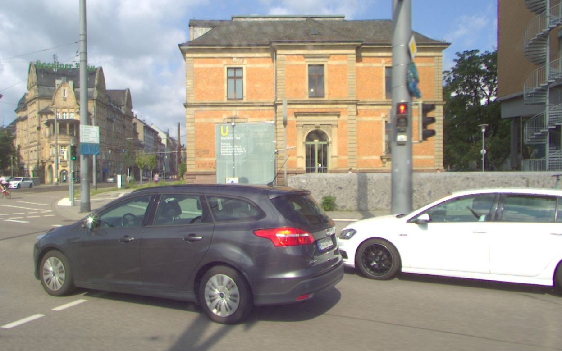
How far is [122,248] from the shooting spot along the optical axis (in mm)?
5214

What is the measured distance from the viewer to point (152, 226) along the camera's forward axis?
18.2 ft

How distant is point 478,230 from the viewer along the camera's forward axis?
6.56m

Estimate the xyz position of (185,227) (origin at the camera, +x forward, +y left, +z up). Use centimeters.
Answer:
(498, 110, -57)

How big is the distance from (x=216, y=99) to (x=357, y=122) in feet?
36.7

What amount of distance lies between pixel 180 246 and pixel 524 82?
1588 inches

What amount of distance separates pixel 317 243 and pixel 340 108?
29919 mm

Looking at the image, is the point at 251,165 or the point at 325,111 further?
the point at 325,111

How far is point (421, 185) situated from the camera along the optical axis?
1760 cm

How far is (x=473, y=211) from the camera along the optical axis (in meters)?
7.08

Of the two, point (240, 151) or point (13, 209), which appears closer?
point (13, 209)

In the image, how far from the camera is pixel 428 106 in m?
35.9

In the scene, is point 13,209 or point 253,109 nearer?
point 13,209

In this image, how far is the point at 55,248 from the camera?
18.8 feet

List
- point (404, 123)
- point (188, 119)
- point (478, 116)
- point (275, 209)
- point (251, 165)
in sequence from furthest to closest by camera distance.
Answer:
point (478, 116)
point (188, 119)
point (251, 165)
point (404, 123)
point (275, 209)

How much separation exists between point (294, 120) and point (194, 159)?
8.31m

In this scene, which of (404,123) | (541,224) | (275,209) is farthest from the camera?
(404,123)

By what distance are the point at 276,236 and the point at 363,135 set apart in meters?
31.1

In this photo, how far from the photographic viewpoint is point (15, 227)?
13.8 metres

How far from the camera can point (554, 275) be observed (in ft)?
20.2

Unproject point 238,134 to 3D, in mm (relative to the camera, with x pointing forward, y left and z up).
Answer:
(25440, 2518, 2249)

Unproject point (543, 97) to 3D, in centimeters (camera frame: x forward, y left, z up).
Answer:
(3361, -1858, 536)

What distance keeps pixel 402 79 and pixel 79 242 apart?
7834 millimetres
